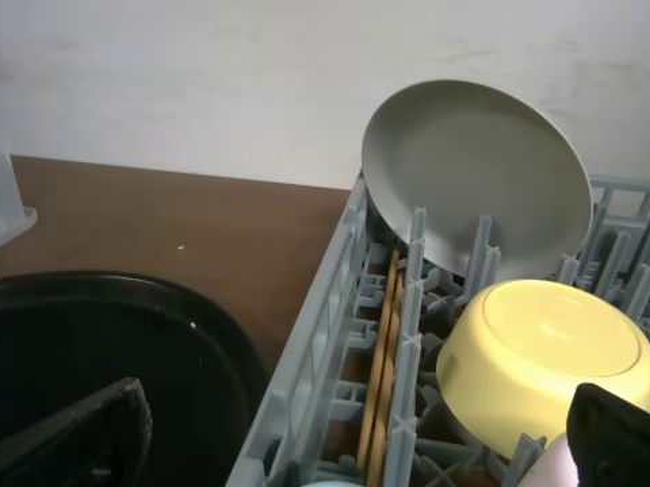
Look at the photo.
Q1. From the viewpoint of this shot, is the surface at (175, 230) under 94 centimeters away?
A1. Yes

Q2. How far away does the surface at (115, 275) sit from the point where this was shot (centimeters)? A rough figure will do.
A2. About 41 centimeters

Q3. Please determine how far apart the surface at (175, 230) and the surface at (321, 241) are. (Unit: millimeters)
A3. About 174 millimeters

